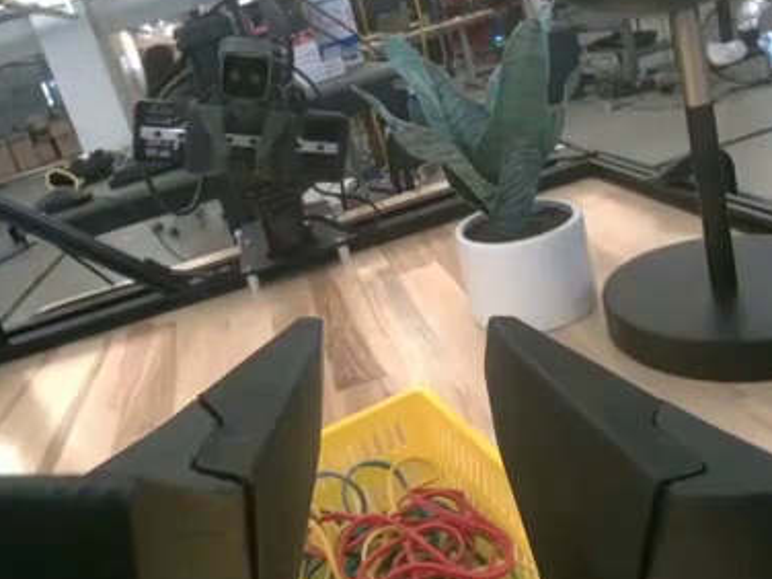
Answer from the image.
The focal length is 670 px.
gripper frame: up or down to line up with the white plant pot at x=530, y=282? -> Down.
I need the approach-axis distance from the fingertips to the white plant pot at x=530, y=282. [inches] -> Around 13.5 inches.
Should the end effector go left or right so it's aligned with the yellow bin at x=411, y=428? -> Right.
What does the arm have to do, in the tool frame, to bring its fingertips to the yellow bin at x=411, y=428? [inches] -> Right 1.0 inches, down 6.6 inches, forward 7.9 inches.
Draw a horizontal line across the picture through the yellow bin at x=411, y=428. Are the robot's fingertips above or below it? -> Above.
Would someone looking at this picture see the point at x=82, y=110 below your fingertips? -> No.
